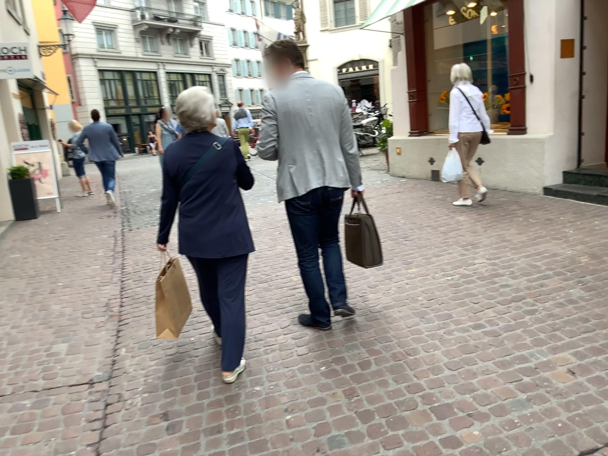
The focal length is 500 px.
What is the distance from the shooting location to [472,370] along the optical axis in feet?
8.45

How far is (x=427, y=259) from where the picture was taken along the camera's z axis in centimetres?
428

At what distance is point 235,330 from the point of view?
2902 millimetres

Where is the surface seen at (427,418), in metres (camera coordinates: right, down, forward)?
(0.58, 0.85, 2.26)

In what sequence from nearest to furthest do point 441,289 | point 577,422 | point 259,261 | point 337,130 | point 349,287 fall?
point 577,422 < point 337,130 < point 441,289 < point 349,287 < point 259,261

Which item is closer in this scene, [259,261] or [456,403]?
[456,403]

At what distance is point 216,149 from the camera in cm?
263

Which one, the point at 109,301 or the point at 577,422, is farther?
the point at 109,301

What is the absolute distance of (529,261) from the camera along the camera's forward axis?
12.8 ft

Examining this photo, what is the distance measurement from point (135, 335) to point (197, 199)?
1.47 metres

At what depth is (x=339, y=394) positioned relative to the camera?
8.36 ft

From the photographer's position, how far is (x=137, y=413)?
2641mm

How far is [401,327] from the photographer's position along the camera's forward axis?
314cm

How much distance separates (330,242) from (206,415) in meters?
1.26

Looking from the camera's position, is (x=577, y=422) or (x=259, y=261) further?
(x=259, y=261)

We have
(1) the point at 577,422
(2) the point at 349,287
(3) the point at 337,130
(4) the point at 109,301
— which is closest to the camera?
(1) the point at 577,422

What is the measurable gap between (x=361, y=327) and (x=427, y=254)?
1442mm

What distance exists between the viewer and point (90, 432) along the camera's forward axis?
2527 mm

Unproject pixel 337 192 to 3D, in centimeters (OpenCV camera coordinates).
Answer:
(23, -22, 305)

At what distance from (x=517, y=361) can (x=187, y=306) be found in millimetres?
1894

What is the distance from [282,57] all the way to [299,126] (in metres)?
0.41

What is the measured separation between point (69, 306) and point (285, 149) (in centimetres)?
258

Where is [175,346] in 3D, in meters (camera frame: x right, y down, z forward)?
(-0.82, 0.79, 3.35)
